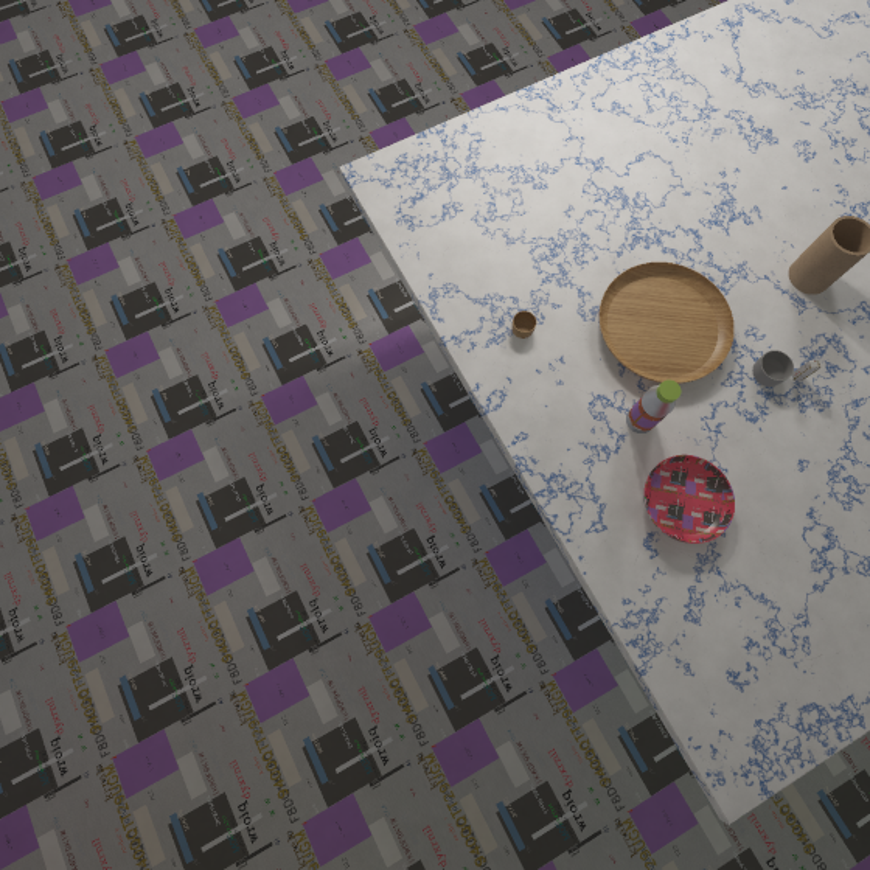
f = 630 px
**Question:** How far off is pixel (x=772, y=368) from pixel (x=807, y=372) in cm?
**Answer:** 5 cm

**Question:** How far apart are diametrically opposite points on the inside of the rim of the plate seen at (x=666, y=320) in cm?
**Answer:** 22 cm

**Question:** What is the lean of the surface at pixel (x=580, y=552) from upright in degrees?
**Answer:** 89 deg

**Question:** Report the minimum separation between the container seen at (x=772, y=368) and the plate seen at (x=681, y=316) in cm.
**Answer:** 5 cm

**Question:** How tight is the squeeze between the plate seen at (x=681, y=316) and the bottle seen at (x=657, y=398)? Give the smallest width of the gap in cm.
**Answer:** 4 cm

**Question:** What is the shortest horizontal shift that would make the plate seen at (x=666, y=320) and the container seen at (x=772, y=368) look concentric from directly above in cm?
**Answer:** 18 cm

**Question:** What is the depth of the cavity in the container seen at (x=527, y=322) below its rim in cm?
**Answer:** 2 cm

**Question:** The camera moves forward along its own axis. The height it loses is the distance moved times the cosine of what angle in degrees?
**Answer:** 17 deg

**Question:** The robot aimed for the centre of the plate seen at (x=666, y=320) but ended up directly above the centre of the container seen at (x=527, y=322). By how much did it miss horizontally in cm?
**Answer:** 23 cm

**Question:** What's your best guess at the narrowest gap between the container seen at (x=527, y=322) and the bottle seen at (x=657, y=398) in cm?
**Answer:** 20 cm

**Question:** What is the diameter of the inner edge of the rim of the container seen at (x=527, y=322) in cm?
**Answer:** 4 cm

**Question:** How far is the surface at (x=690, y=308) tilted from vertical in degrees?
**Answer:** 90 deg

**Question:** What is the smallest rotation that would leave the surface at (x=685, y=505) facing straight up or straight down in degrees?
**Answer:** 0 deg

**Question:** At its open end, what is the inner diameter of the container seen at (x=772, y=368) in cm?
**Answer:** 5 cm

